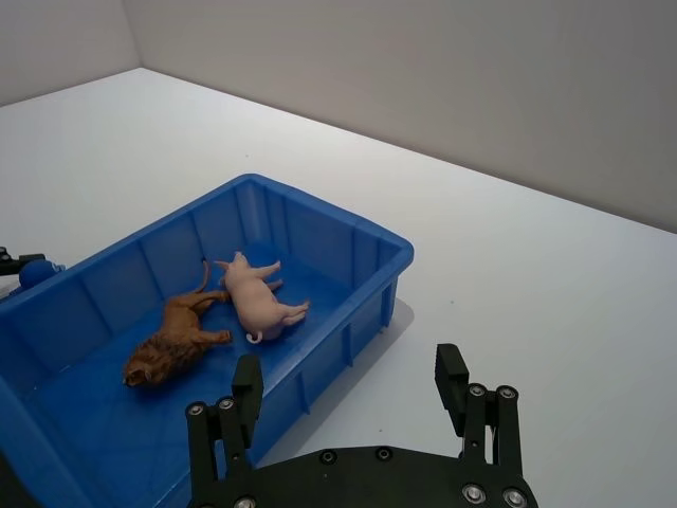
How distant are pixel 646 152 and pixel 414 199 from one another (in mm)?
226

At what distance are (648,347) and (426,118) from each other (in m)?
0.35

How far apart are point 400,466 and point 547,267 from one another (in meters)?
0.33

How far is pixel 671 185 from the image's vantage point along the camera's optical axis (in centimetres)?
39.9

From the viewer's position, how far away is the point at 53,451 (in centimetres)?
19.0

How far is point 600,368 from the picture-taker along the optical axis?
0.30m

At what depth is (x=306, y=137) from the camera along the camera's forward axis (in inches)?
23.22

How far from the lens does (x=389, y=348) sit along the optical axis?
0.32m

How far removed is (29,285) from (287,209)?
0.697 ft

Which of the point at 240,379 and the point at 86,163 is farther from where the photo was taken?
the point at 86,163

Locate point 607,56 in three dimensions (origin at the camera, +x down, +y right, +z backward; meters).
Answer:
(-0.181, 0.248, -0.377)

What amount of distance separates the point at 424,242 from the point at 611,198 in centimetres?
21.3

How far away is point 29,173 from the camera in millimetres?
523

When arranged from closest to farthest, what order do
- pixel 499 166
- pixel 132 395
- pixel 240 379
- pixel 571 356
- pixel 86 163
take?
1. pixel 240 379
2. pixel 132 395
3. pixel 571 356
4. pixel 499 166
5. pixel 86 163

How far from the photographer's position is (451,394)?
6.19 inches

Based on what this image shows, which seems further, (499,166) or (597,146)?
(499,166)

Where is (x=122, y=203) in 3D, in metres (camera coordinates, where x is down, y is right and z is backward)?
(-0.058, -0.243, -0.470)

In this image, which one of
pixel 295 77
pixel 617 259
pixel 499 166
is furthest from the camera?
pixel 295 77

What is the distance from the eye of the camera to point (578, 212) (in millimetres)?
445

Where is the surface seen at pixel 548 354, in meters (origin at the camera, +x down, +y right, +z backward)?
(0.075, 0.159, -0.311)

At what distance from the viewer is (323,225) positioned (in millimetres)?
340

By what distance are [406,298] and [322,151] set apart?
0.913ft

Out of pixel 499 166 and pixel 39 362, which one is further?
pixel 499 166
